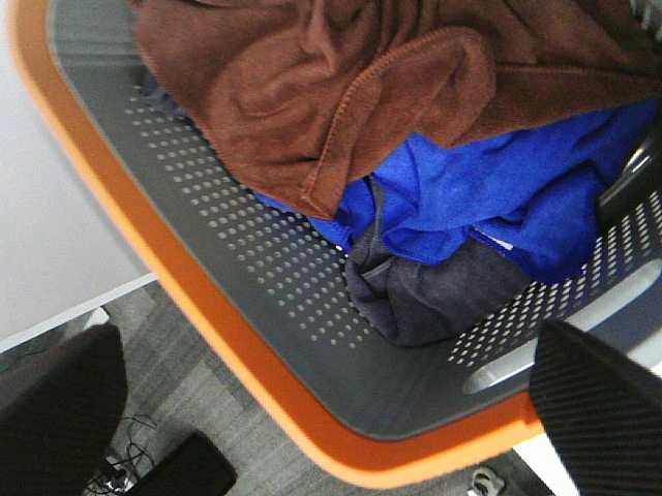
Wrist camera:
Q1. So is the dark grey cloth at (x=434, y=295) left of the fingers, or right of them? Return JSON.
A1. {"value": "right"}

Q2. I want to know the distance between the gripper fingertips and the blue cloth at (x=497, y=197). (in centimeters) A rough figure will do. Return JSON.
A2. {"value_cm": 21}

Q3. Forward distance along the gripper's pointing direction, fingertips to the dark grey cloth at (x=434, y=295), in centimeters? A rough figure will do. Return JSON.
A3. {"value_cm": 21}

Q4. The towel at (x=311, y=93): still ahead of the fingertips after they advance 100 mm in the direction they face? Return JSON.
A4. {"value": true}

